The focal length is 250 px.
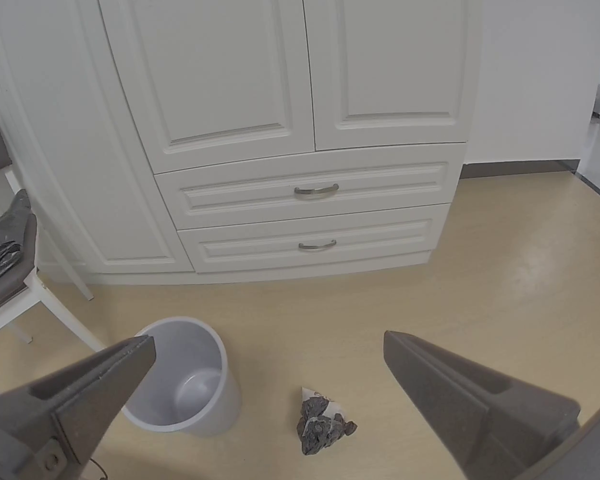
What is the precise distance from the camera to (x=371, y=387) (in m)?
0.575

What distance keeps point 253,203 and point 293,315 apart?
1.179 ft

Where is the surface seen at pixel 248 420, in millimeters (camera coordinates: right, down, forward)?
(-109, 438, 523)

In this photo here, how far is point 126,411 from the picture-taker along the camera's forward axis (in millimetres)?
321

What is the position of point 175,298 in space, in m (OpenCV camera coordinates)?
(-0.429, 0.214, 0.796)

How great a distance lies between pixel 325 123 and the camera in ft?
1.635

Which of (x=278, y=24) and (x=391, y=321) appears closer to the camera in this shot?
(x=278, y=24)

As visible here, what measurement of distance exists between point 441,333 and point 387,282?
0.760ft

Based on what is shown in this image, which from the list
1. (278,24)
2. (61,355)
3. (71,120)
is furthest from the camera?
(61,355)

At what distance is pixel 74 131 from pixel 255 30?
1.635 ft

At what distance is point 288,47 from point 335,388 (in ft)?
2.509

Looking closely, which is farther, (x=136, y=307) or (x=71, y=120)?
(x=136, y=307)

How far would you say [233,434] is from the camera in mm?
496

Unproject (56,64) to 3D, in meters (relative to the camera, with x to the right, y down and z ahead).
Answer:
(-0.536, -0.387, 0.302)

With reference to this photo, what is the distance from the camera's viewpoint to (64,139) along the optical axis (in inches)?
16.72

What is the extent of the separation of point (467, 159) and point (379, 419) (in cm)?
129.9

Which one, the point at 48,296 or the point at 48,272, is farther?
the point at 48,272

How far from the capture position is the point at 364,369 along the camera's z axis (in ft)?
2.009

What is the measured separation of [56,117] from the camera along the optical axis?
38.3 centimetres

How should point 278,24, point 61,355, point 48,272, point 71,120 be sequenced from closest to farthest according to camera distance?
point 278,24
point 71,120
point 61,355
point 48,272

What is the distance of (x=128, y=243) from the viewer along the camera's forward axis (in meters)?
0.679

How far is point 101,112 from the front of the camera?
1.333 ft

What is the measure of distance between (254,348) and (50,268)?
37.61 inches
